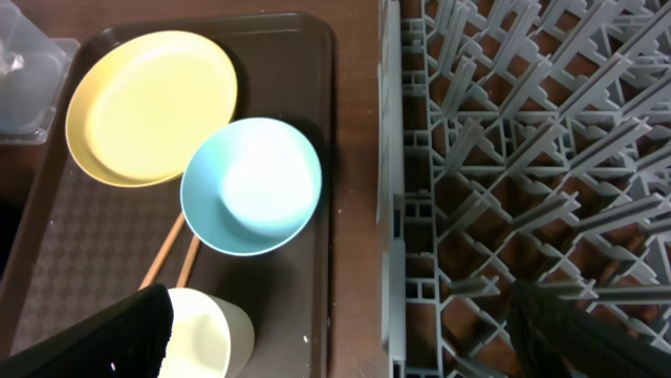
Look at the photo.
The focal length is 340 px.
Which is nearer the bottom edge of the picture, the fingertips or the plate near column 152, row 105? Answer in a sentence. The fingertips are nearer the bottom of the picture than the plate near column 152, row 105.
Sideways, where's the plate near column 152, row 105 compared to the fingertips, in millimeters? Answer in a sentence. Relative to the jaws, the side-to-side position of the plate near column 152, row 105 is 198 mm to the left.
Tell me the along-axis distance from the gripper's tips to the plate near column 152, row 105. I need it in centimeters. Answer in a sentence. In the gripper's forward direction, the gap from the tips to the plate near column 152, row 105 measures 29.9 cm.
